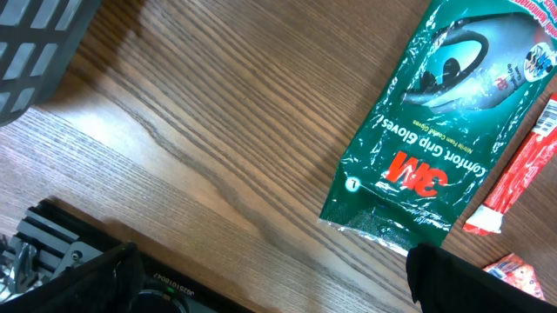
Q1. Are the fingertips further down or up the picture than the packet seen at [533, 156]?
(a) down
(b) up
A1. (a) down

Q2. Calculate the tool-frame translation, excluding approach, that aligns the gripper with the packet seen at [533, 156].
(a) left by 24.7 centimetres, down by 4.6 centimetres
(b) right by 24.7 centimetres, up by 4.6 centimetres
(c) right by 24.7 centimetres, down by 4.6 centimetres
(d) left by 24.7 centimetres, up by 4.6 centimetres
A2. (c) right by 24.7 centimetres, down by 4.6 centimetres

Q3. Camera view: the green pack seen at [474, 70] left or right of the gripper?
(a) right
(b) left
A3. (a) right

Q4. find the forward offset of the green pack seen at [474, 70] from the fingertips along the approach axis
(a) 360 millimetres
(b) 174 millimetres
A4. (b) 174 millimetres

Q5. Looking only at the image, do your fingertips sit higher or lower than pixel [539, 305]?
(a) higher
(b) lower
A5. (a) higher

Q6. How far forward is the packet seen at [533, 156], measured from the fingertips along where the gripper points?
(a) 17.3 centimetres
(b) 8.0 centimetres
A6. (a) 17.3 centimetres

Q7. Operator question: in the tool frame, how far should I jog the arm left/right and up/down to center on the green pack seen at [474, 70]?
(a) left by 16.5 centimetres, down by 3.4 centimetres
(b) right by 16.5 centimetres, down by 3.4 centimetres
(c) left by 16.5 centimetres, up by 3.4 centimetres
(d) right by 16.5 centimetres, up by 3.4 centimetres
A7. (d) right by 16.5 centimetres, up by 3.4 centimetres

